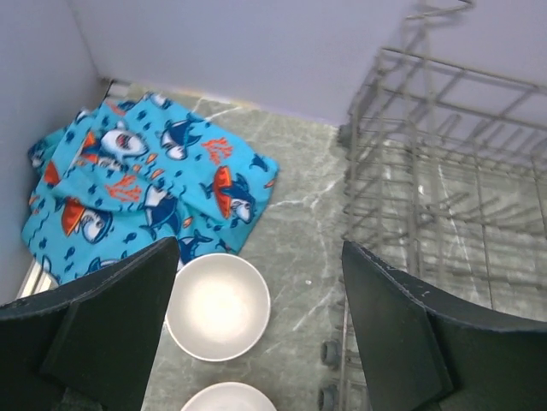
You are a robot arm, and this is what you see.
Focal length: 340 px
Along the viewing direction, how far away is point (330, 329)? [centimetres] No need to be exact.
44
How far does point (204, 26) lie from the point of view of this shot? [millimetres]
447
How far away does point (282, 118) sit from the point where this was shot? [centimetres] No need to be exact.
57
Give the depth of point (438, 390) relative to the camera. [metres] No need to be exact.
0.07
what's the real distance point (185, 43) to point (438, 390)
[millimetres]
516
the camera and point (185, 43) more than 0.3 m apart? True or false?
true
